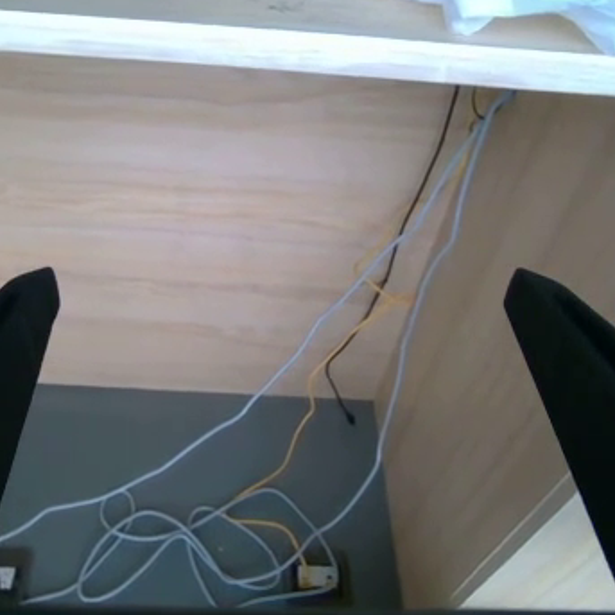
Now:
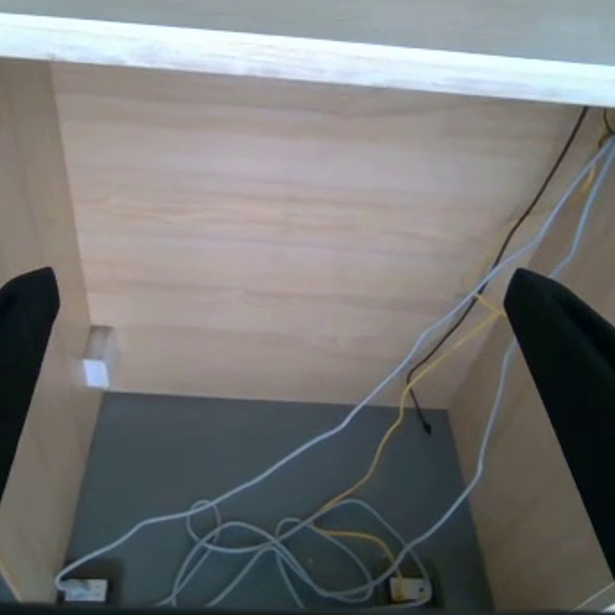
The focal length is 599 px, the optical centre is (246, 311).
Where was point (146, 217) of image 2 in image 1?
[44, 206]
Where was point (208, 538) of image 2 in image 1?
[120, 527]
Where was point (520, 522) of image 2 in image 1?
[421, 510]
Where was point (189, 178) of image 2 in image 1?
[80, 166]
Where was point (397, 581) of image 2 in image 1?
[304, 569]
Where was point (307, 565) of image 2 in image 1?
[215, 552]
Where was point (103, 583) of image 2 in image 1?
[10, 571]
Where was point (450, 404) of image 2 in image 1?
[376, 395]
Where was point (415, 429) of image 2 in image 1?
[336, 420]
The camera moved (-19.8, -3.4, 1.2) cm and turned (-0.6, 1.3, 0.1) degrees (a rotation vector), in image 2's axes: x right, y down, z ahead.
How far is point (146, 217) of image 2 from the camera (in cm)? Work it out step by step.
Match in image 1: (44, 206)
Lens distortion: small
With the camera's turn undone = (44, 206) rotated by (0.6, -1.3, -0.1) degrees = (28, 199)
Shift in x = 28 - 146 = -118 px
Pixels from centre = 28 - 246 = -218 px
Depth = (focal length * move right - pixels from centre * move ahead) / shift = (599 * (-19.8) - (-218) * 1.2) / (-118) = (-11860.2 - (-261.6)) / (-118) = -11598.6 / (-118) = 98.3 cm
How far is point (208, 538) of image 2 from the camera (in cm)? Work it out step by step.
Match in image 1: (120, 527)
Lens distortion: small
With the camera's turn undone = (120, 527) rotated by (0.6, -1.3, -0.1) degrees = (107, 521)
Shift in x = 107 - 208 = -101 px
Pixels from centre = 107 - 246 = -139 px
Depth = (focal length * move right - pixels from centre * move ahead) / shift = (599 * (-19.8) - (-139) * 1.2) / (-101) = (-11860.2 - (-166.8)) / (-101) = -11693.4 / (-101) = 115.8 cm
